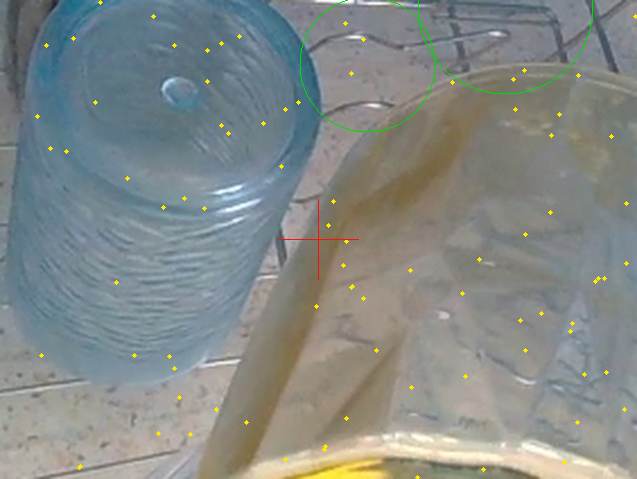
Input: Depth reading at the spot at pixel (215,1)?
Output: 22.0 cm.
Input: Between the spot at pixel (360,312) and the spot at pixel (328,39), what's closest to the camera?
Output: The spot at pixel (360,312).
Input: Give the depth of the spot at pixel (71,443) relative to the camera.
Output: 33.5 cm.
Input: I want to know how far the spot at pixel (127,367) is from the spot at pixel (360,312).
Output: 23.5 cm.
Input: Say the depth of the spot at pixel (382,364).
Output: 7.2 cm.
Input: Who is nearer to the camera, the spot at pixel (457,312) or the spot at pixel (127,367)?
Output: The spot at pixel (457,312).
